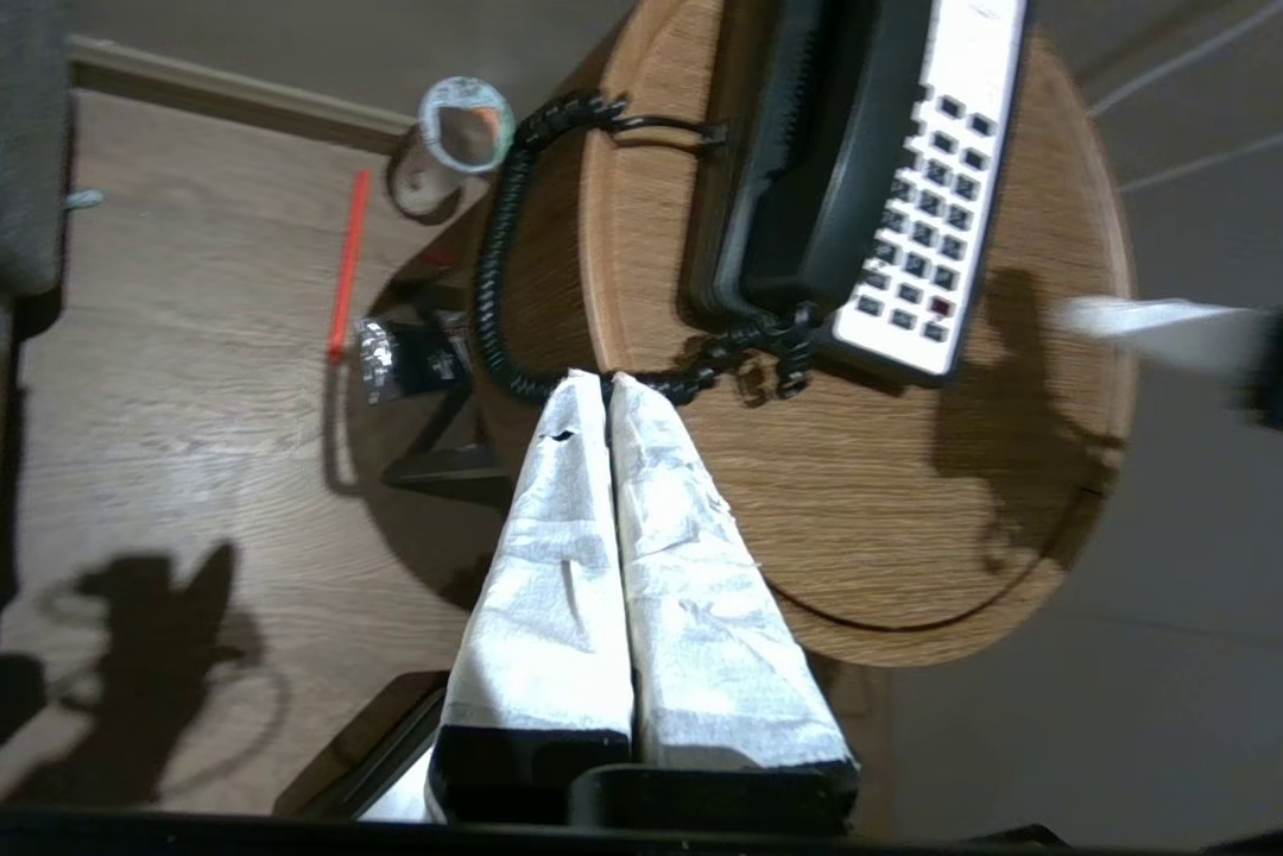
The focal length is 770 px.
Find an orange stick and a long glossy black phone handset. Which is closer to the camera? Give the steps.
Orange stick: at (364, 174), depth ~ 90.8 cm
Long glossy black phone handset: at (574, 111), depth ~ 32.7 cm
Comparison: 32.7 < 90.8
Closer to the camera: long glossy black phone handset
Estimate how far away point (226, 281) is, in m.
0.842
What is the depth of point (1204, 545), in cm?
82.6
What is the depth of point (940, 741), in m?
1.115
